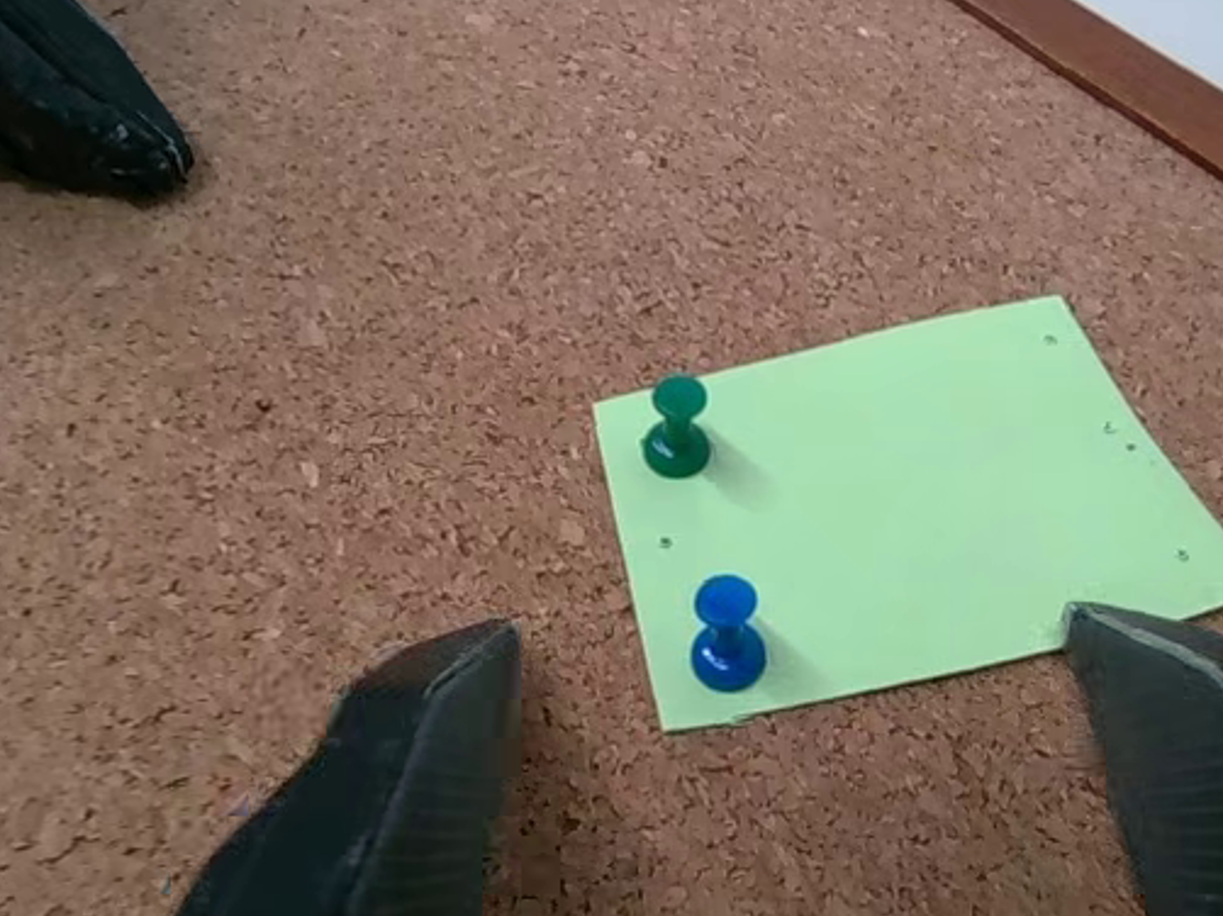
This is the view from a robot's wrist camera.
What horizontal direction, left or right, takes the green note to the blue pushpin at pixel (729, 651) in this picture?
left
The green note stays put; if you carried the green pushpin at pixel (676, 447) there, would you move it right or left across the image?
right
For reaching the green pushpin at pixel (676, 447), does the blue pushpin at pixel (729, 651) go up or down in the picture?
up
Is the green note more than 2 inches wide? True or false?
true
